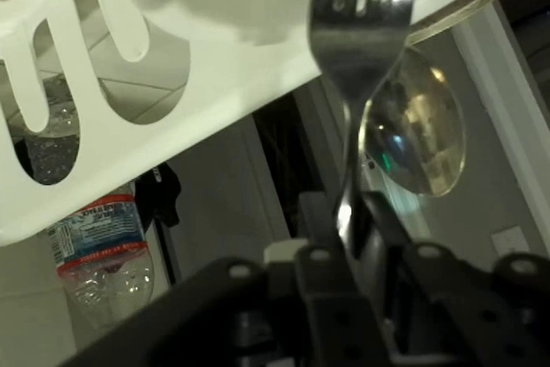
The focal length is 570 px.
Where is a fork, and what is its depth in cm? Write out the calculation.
Pixel: (359, 35)
Edges: (310, 47), (396, 65)
Span in the image = sqrt((396 - 310)^2 + (65 - 47)^2) = 88 px
Real span: about 2.3 cm
Depth = focal length * real span / span in the image = 570 * 2.3 / 88 = 14.9 cm
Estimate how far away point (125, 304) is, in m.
0.395
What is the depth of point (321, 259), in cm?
12.4
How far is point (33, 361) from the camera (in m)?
0.572
